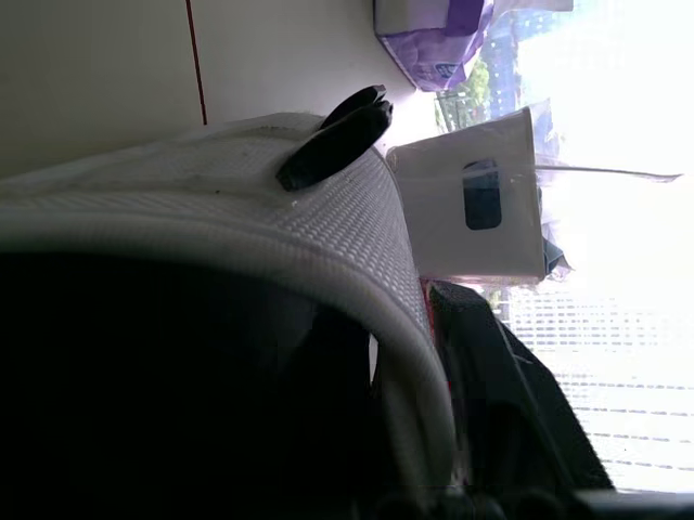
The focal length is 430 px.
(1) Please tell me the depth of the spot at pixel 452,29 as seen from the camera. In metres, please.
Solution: Looks like 0.307 metres.
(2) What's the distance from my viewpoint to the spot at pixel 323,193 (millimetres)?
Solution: It's 67 millimetres away.
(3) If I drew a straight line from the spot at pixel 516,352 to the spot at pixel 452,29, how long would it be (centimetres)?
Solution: Roughly 30.7 centimetres in a straight line.
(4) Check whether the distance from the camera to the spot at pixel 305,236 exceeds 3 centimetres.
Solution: Yes
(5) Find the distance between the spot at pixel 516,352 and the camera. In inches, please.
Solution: Looks like 2.6 inches.
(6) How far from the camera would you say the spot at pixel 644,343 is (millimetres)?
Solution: Roughly 806 millimetres.
